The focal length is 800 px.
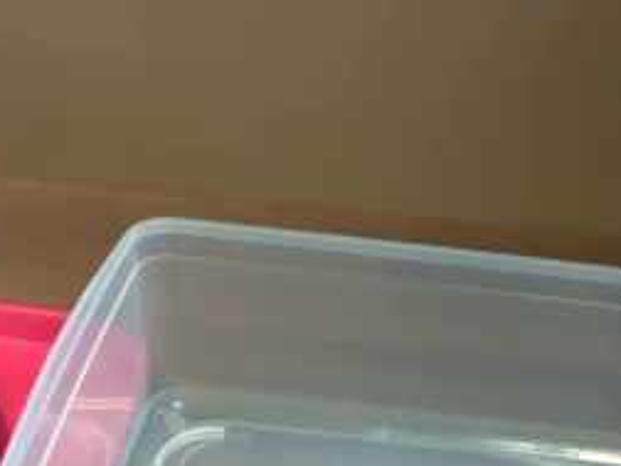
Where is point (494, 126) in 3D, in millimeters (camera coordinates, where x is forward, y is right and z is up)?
(599, 135, 79)

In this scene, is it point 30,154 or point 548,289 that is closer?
point 548,289

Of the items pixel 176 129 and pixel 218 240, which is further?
pixel 176 129

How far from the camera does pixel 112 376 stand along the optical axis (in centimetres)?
29.6

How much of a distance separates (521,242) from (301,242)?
1.027 ft

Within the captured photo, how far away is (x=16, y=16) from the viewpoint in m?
0.560

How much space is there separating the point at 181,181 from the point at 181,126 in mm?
44

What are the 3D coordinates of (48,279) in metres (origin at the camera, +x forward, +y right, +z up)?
(0.484, -0.161, -0.029)

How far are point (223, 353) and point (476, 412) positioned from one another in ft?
0.398

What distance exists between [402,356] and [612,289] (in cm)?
9.4

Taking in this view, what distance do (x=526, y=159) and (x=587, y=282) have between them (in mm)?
281

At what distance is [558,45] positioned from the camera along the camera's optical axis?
572 millimetres

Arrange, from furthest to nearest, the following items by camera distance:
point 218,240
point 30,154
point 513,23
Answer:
point 30,154 → point 513,23 → point 218,240

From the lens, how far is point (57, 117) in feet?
1.949

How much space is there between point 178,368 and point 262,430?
0.161ft

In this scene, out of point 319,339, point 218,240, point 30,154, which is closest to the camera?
point 218,240

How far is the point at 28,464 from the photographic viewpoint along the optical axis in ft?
0.694

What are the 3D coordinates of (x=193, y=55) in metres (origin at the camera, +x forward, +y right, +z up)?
(0.574, -0.085, 0.128)

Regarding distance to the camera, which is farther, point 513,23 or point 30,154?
point 30,154

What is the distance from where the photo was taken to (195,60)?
1.886 feet

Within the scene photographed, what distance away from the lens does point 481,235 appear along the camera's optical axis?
614 millimetres

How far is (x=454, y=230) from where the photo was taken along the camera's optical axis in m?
0.613

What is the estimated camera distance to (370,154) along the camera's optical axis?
23.94 inches
